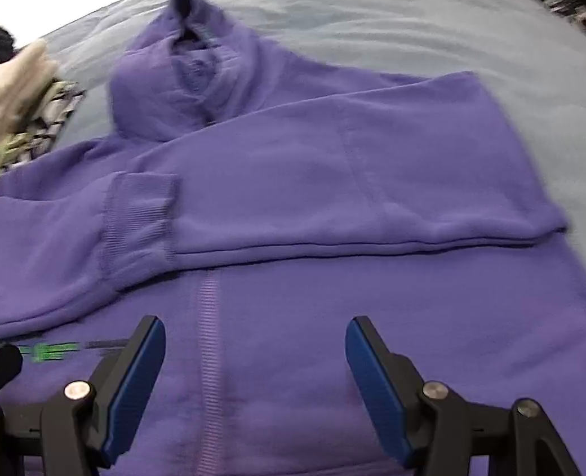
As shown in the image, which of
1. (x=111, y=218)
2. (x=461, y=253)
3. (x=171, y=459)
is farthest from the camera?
(x=111, y=218)

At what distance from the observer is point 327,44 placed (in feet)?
1.27

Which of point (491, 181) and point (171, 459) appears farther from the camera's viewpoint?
point (491, 181)

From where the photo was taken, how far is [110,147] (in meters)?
0.33

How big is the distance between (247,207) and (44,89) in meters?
0.42

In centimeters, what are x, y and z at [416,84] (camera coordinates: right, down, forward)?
(12.3, -14.6, 29.5)

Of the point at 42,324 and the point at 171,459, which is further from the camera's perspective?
the point at 42,324

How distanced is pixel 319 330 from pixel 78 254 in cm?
18.8

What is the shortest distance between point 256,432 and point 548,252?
211 mm

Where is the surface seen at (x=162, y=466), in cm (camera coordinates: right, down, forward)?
(-6.6, 12.3, 14.5)

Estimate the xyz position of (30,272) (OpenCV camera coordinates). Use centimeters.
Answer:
(-22.7, 3.2, 23.7)

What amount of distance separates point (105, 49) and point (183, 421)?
66.8 centimetres

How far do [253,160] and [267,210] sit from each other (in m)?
0.06

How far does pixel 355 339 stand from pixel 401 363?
0.02m

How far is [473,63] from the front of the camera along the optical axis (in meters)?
0.33

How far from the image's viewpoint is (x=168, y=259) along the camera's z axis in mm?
226

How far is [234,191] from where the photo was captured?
0.845ft

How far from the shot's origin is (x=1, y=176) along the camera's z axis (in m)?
0.29

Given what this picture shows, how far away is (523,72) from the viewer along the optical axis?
0.31 metres

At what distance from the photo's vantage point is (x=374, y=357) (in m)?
0.09

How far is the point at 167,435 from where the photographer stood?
0.519ft

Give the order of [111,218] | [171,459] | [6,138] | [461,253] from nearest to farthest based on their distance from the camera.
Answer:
1. [171,459]
2. [461,253]
3. [111,218]
4. [6,138]

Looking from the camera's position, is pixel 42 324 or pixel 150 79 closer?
pixel 42 324
